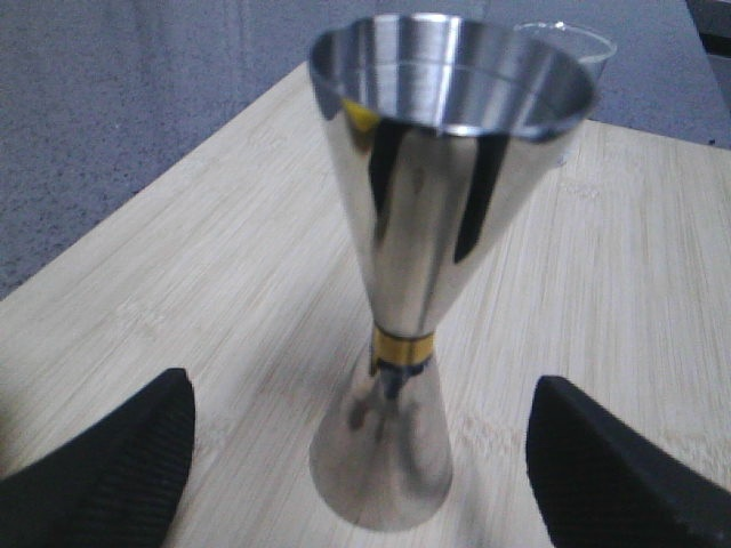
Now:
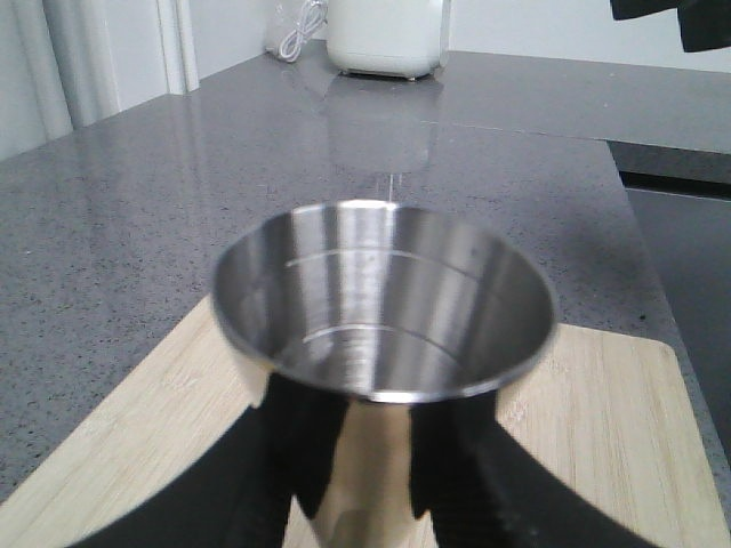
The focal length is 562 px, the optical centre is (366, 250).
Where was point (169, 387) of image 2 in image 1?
[256, 144]
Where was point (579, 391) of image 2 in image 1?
[652, 181]
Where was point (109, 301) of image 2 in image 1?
[183, 84]
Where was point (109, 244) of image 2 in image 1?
[175, 38]
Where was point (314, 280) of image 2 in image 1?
moved
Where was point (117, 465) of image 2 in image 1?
[217, 193]
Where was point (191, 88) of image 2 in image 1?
out of view
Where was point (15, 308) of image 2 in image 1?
[93, 81]
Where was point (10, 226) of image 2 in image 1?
[76, 15]
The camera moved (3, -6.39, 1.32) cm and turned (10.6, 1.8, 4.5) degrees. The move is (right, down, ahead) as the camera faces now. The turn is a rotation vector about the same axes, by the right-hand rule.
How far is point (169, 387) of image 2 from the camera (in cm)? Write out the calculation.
Same point in image 1: (256, 144)
Lens distortion: small
Without the rotation = (256, 144) rotated by (-10.6, -1.8, -4.5) degrees = (236, 258)
Parallax in y = 258 - 387 = -129 px
Pixels from centre = 258 - 250 = 8 px
Depth = (focal length * move down - pixels from centre * move ahead) / parallax = (562 * (-6.39) - 8 * 1.32) / (-129) = (-3591.18 - 10.56) / (-129) = -3601.74 / (-129) = 27.9 cm
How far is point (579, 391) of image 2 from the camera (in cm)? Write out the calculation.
Same point in image 1: (652, 181)
Lens distortion: small
Without the rotation = (652, 181) rotated by (-10.6, -1.8, -4.5) degrees = (626, 265)
Parallax in y = 265 - 391 = -126 px
Pixels from centre = 265 - 250 = 15 px
Depth = (focal length * move down - pixels from centre * move ahead) / parallax = (562 * (-6.39) - 15 * 1.32) / (-126) = (-3591.18 - 19.8) / (-126) = -3610.98 / (-126) = 28.7 cm
